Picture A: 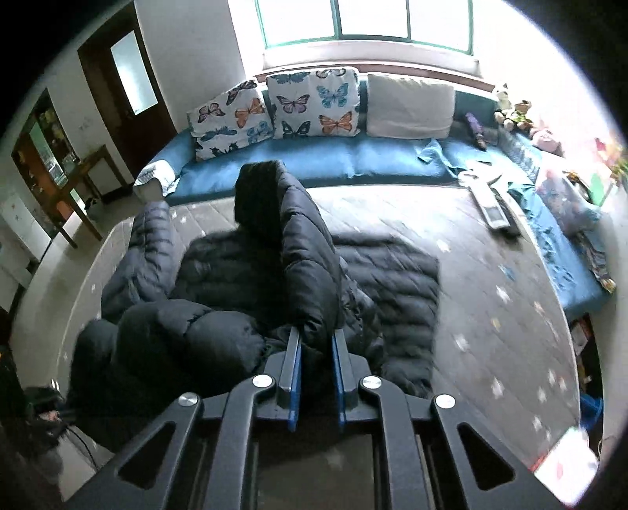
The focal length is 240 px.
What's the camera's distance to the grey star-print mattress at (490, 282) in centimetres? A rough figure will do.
Around 32 centimetres.

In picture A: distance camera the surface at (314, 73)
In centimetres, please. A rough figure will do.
Around 114 centimetres.

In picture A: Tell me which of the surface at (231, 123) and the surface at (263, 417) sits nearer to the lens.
The surface at (263, 417).

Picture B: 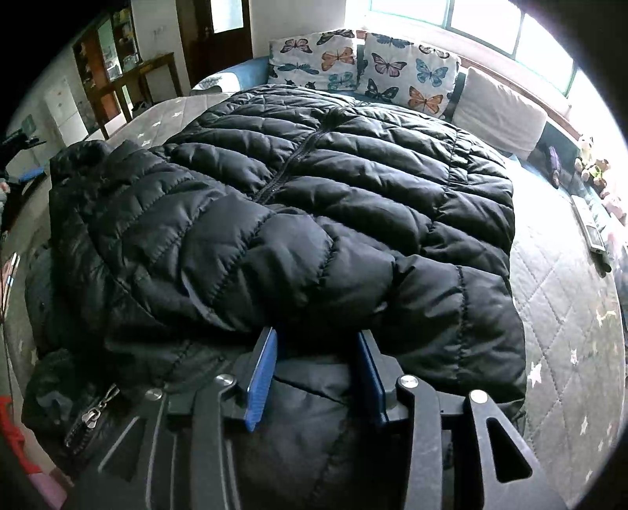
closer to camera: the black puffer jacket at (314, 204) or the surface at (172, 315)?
The surface at (172, 315).

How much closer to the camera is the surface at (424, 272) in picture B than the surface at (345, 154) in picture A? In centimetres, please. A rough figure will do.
105 centimetres.

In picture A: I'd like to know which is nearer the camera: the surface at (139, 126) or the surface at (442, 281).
The surface at (442, 281).

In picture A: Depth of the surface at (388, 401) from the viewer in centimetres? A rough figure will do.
Around 7 centimetres.

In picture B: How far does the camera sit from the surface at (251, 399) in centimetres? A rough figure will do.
Around 7 centimetres.

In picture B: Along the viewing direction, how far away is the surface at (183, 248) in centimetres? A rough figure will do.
Around 13 centimetres.

